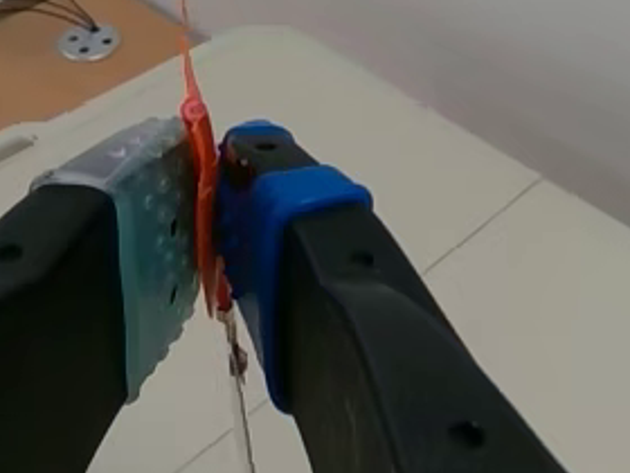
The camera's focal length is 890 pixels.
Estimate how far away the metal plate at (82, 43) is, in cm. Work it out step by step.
True size: about 7.3 cm
Edges: (59, 42), (120, 42)
Apparent size = 120 - 59 = 61 px
Distance = focal length * true size / apparent size = 890 * 7.3 / 61 = 106.5 cm
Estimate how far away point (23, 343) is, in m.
0.083
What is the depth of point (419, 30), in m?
0.792
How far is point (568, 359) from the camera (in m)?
0.465
